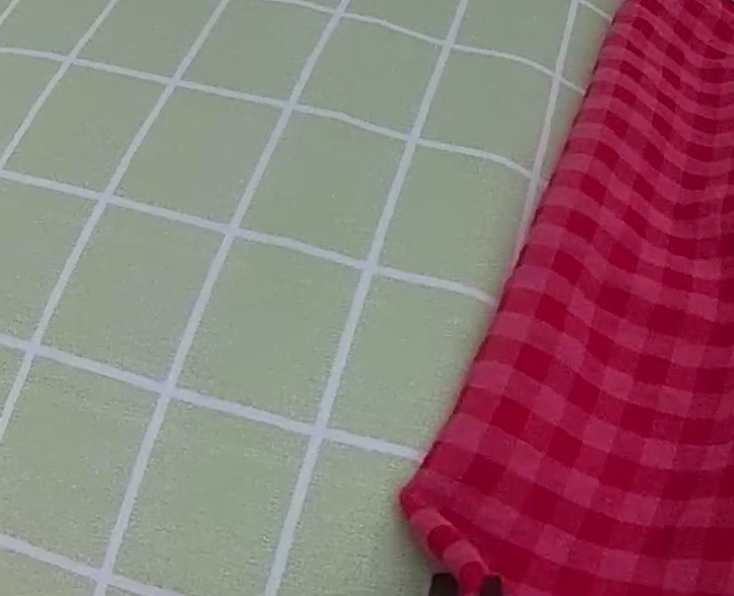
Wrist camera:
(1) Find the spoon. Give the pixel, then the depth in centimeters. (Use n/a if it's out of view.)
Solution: n/a
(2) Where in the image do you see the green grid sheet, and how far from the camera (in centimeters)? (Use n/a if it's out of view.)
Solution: column 64, row 184, 20.5 cm
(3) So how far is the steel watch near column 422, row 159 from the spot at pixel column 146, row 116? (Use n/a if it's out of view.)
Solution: n/a
